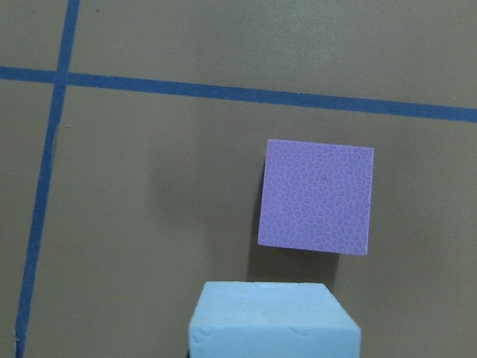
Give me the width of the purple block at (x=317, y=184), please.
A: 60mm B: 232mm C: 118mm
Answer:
A
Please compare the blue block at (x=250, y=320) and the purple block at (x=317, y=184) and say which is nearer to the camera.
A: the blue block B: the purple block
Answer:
A
